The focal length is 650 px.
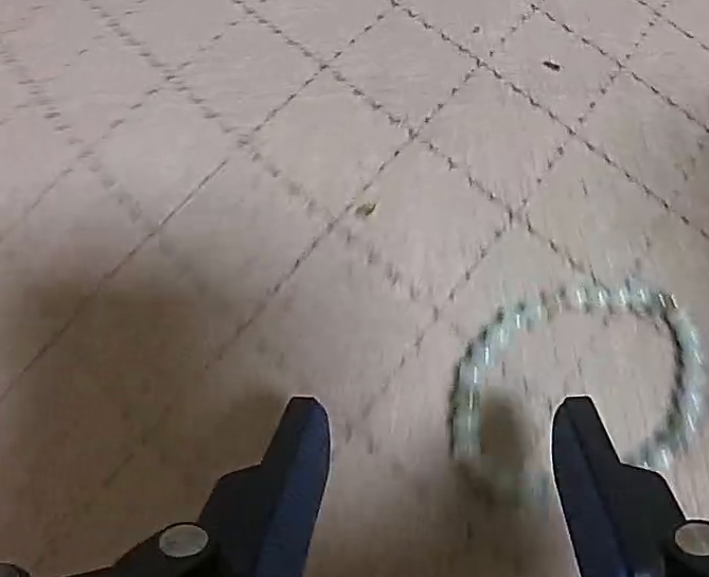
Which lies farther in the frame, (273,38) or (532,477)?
(273,38)

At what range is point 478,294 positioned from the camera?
0.15m

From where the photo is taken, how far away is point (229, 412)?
0.465 ft

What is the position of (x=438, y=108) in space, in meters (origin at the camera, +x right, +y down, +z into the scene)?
(0.023, -0.050, 0.175)

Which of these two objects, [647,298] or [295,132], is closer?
[647,298]

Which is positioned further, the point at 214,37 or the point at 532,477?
the point at 214,37

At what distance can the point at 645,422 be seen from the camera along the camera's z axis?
0.14 meters

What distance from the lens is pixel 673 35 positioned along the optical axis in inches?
7.45

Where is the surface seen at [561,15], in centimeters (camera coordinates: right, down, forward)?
(6.6, -8.9, 19.2)

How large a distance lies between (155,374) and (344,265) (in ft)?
0.17

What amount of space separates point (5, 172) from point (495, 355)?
5.65 inches

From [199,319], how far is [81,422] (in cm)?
3.8

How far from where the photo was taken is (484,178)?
16.5cm

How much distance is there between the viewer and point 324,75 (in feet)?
0.59

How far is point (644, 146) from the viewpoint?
170 mm

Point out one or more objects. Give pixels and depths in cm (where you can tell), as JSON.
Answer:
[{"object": "pink quilted cover", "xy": [234, 67], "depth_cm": 18.2}, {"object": "pale bead bracelet", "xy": [688, 360]}]

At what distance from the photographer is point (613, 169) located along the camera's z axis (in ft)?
0.55

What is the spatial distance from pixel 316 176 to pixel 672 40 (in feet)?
0.42
